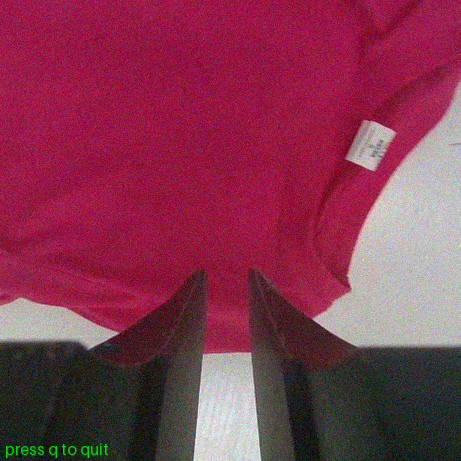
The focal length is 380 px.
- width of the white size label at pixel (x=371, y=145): 0.020m
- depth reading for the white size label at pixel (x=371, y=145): 0.212m
